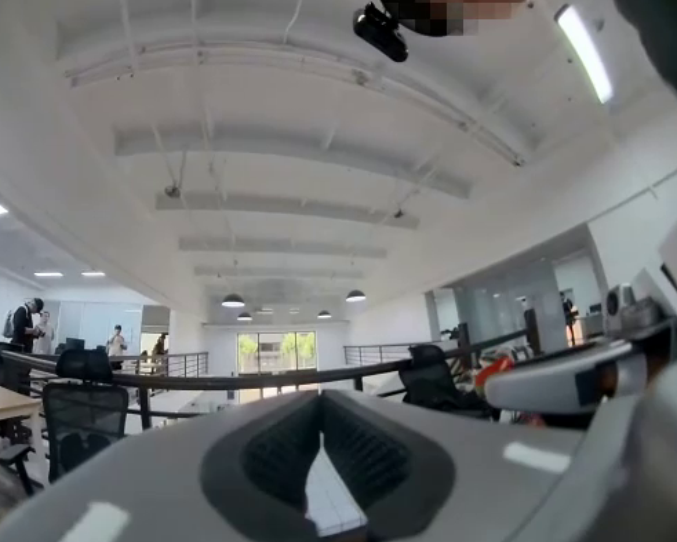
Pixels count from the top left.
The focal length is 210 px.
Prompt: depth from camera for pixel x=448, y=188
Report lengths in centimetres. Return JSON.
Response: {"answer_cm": 352}

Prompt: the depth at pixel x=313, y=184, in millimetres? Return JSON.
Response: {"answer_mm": 3420}

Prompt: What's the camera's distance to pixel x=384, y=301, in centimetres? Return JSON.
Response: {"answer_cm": 601}

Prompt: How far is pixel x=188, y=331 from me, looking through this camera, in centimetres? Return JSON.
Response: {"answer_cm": 511}

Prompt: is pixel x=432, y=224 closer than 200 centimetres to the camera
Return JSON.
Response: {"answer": false}

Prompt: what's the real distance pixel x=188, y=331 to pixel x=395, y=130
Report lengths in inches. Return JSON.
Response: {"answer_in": 272}

